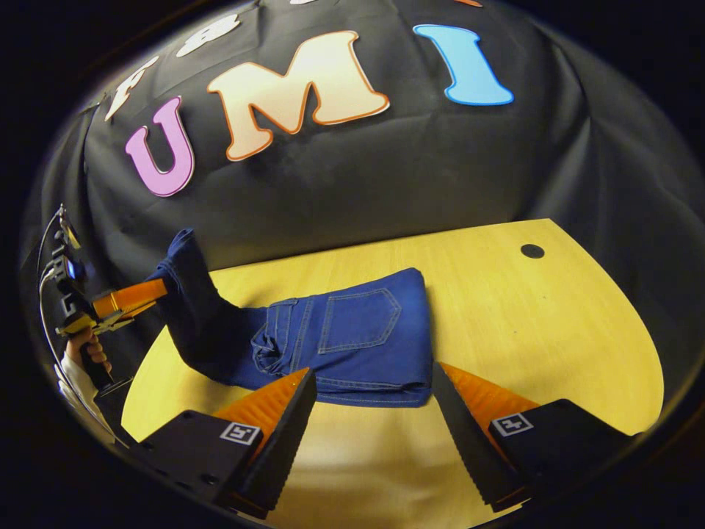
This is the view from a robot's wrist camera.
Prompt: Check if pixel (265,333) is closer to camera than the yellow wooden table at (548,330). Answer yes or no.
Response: no

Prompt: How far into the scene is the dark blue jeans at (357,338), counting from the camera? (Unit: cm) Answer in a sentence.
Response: From the viewpoint of this photo, the dark blue jeans at (357,338) are 31.6 centimeters away.

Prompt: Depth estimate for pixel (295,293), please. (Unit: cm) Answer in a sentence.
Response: The distance from the camera to pixel (295,293) comes out to 51.3 centimeters.

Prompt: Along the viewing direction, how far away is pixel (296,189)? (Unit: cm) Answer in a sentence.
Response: Pixel (296,189) appears at a camera distance of 49.7 centimeters.

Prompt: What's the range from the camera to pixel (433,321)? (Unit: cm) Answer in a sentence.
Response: The distance between the lens and pixel (433,321) is 35.5 centimeters.

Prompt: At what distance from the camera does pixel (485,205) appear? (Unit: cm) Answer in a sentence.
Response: Seen from the camera, pixel (485,205) lies at a depth of 50.2 centimeters.

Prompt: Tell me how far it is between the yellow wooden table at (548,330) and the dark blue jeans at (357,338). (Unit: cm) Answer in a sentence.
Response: The estimated distance from the dark blue jeans at (357,338) to the yellow wooden table at (548,330) is 30.4 centimeters.

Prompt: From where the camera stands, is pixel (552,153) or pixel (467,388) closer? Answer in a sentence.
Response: Of pixel (552,153) and pixel (467,388), nearest the camera position is pixel (467,388).

